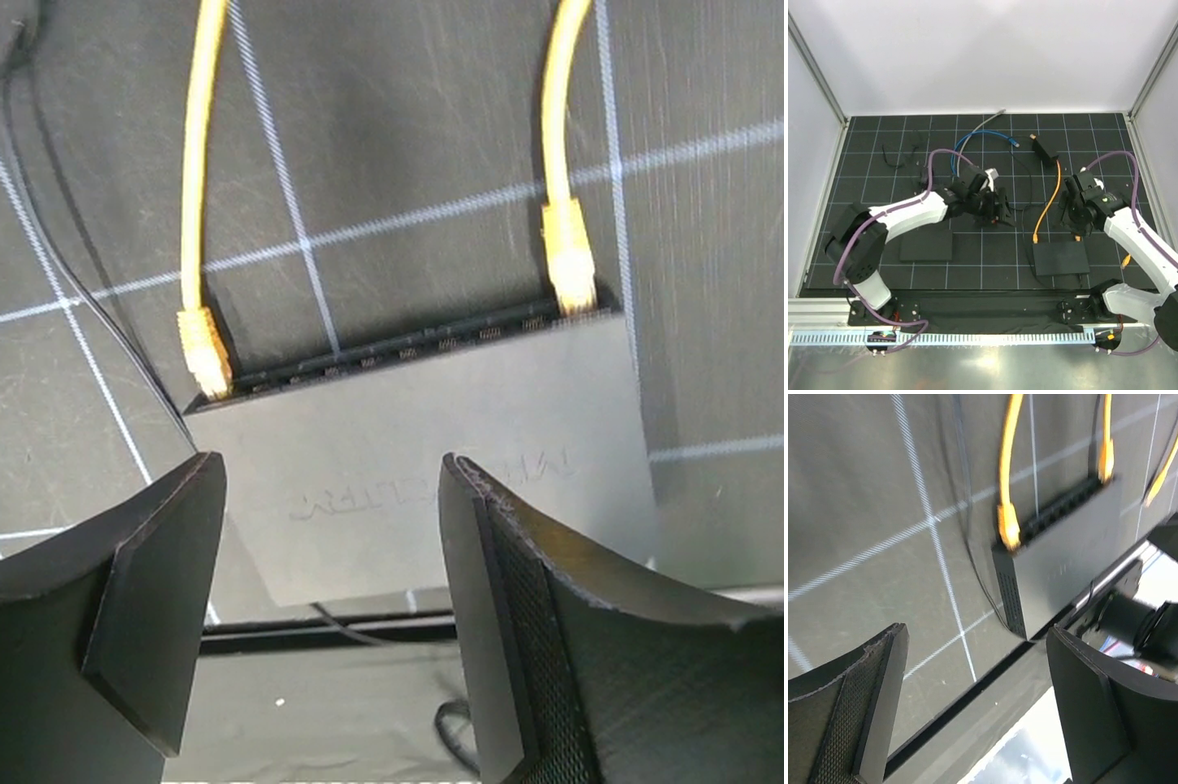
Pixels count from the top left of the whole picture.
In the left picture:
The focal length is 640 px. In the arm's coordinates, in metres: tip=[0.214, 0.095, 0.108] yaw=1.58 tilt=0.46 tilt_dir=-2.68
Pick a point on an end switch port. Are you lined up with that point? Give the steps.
End switch port: at (214, 387)
Spot straight below the gripper: (388, 324)
Gap right in the picture ≈ -0.063 m
Gap up in the picture ≈ -0.025 m
Picture right, in the arm's axes = (cos(yaw), sin(yaw)) = (cos(1.58), sin(1.58)) = (-0.009, 1.000)
Picture up, in the arm's axes = (-sin(yaw), cos(yaw)) = (-1.000, -0.009)
Move = gap right × picture right + gap up × picture up = -0.063 × (-0.009, 1.000) + (-0.025) × (-1.000, -0.009) = (0.026, -0.063) m
New position = tip + move = (0.214, 0.095) + (0.026, -0.063) = (0.240, 0.032) m
Length of the move = √(0.026² + (-0.063)²) = 0.068 m
Lined up (within 0.02 m)? 0.068 ≥ 0.02, so no
